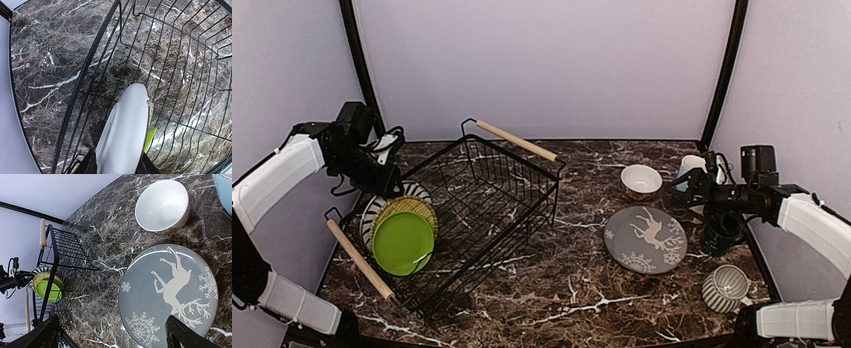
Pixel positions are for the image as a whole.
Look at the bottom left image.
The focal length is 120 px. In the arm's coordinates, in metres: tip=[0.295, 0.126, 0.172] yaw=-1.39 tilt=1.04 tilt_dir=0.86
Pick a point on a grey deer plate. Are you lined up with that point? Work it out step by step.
Grey deer plate: pixel (170, 293)
Going straight down, the gripper lands at: (176, 306)
Gap right in the image ≈ -0.012 m
Gap up in the image ≈ 0.026 m
Image right, in the arm's axes = (cos(yaw), sin(yaw)) = (cos(-1.39), sin(-1.39)) = (0.180, -0.984)
Image up, in the arm's axes = (-sin(yaw), cos(yaw)) = (0.984, 0.180)
Move = gap right × image right + gap up × image up = -0.012 × (0.180, -0.984) + 0.026 × (0.984, 0.180) = (0.023, 0.016) m
Target = tip + move = (0.295, 0.126) + (0.023, 0.016) = (0.318, 0.142) m
Distance to move = √(0.023² + 0.016²) = 0.028 m
Lined up (within 0.02 m)? 0.028 ≥ 0.02, so no
